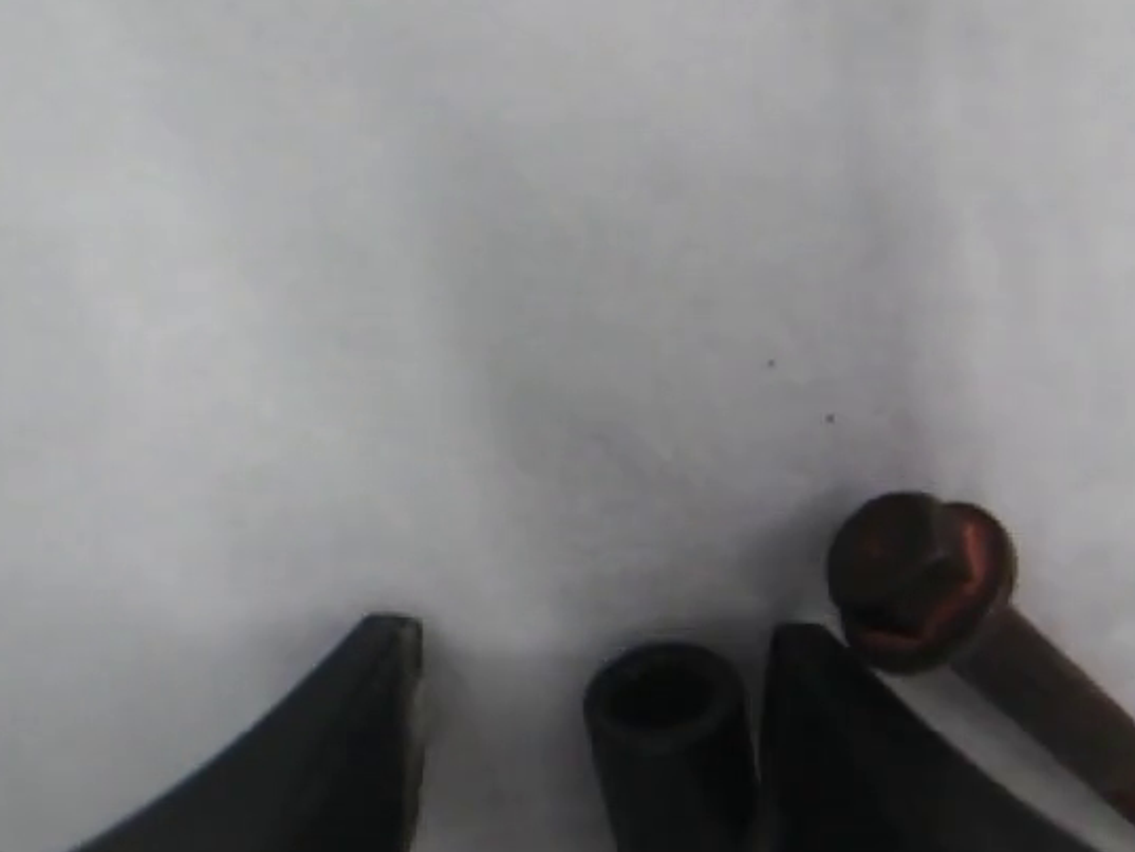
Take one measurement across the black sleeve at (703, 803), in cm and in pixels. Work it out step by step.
Physical span: about 1.7 cm
Edges: (610, 818), (758, 795)
Span in the image = sqrt((758 - 610)^2 + (818 - 795)^2) = 150 px
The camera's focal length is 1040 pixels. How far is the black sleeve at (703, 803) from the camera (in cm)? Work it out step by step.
Distance = focal length * physical span / span in the image = 1040 * 1.7 / 150 = 11.8 cm
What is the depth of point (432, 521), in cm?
11.9
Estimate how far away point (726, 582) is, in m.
0.124
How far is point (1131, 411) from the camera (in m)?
0.119
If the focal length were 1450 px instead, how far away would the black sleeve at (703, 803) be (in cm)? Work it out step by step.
Distance = focal length * physical span / span in the image = 1450 * 1.7 / 150 = 16.4 cm
